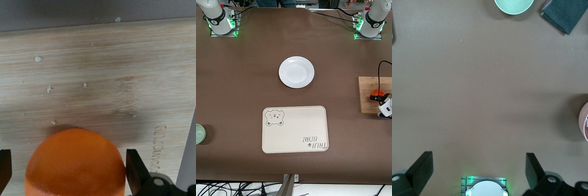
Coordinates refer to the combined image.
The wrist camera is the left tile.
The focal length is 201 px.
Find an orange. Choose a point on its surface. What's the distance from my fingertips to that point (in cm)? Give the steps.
Where the fingertips would meet: at (69, 154), depth ≈ 16.4 cm
Orange: at (75, 166), depth ≈ 12.6 cm
Forward = object depth - fingertip depth = 12.6 - 16.4 = -3.8 cm
Right of the fingertips ≈ 0.6 cm
Down from the fingertips ≈ -0.7 cm
Total distance = √(forward² + right² + down²) = √((-3.8)² + 0.6² + (-0.7)²) = 3.9 cm
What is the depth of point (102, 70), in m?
0.138
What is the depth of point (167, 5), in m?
0.131
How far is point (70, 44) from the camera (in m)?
0.129
